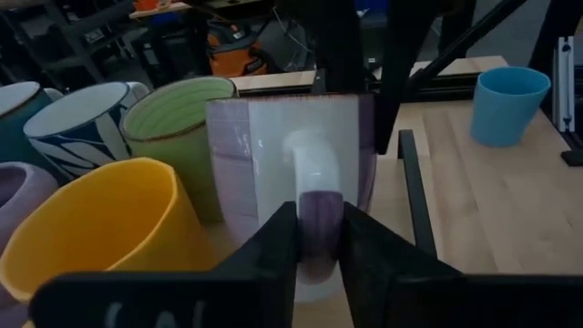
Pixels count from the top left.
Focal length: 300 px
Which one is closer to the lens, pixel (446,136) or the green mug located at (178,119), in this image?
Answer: In the depth comparison of pixel (446,136) and the green mug located at (178,119), the closer one is the green mug located at (178,119).
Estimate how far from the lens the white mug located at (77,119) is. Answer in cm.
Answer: In this image, the depth of the white mug located at (77,119) is roughly 21.9 cm.
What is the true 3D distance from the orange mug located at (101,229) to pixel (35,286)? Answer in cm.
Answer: The estimated distance from pixel (35,286) to the orange mug located at (101,229) is 5.1 cm.
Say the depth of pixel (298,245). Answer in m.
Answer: The z-distance from the camera to pixel (298,245) is 0.092 m.
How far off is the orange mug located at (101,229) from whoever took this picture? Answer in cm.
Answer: The orange mug located at (101,229) appears at a camera distance of 18.6 cm.
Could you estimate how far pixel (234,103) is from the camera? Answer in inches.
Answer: The range from the camera to pixel (234,103) is 4.6 in.
